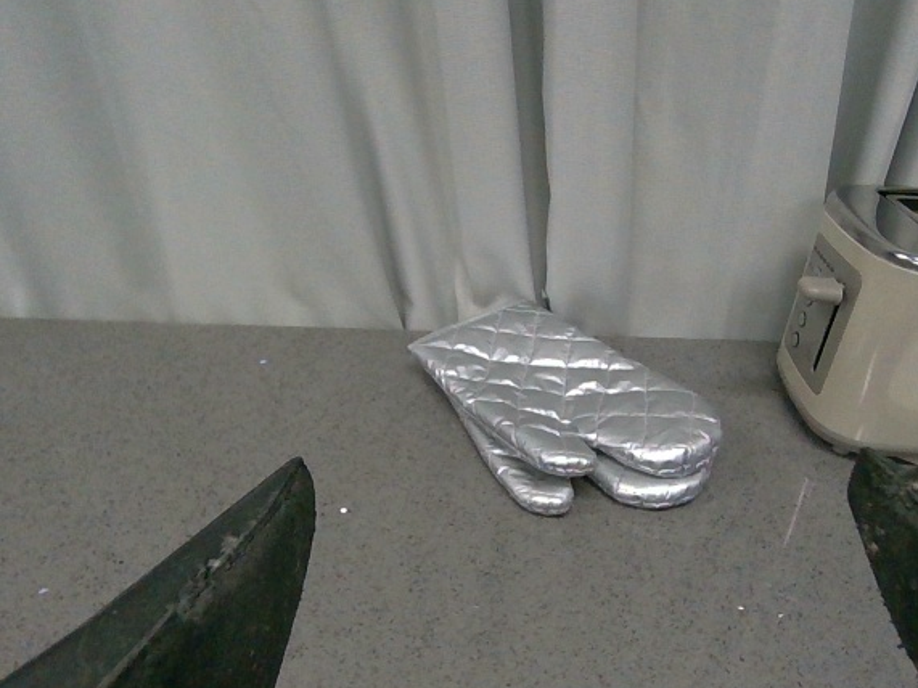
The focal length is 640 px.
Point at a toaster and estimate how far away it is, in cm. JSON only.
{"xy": [902, 360], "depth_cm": 46.6}
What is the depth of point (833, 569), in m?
0.434
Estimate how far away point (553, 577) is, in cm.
42.3
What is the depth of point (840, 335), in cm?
49.1
